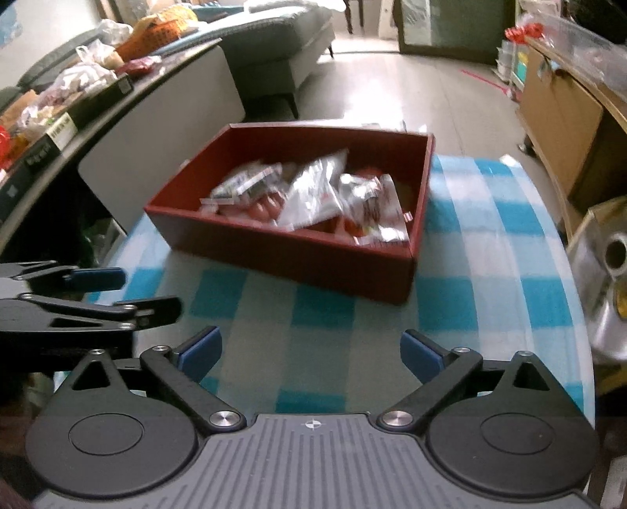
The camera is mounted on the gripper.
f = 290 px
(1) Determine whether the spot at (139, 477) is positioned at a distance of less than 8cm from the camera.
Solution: yes
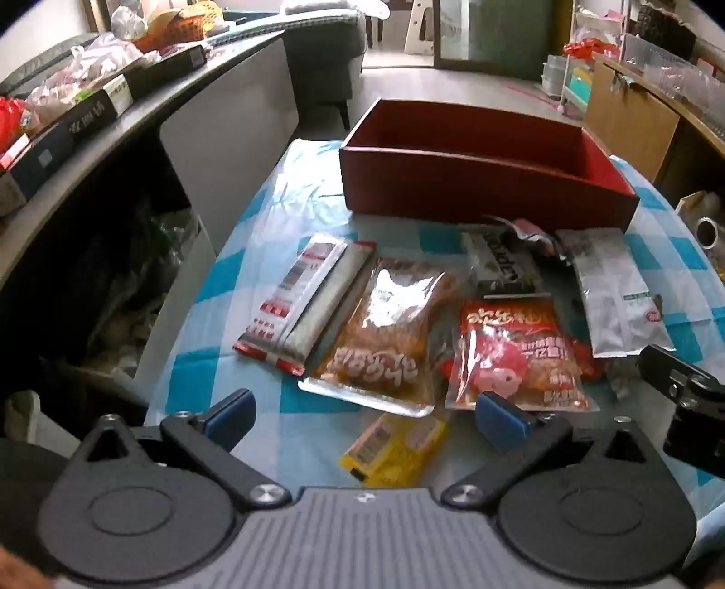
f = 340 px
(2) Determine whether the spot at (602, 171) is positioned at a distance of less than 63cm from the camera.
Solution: yes
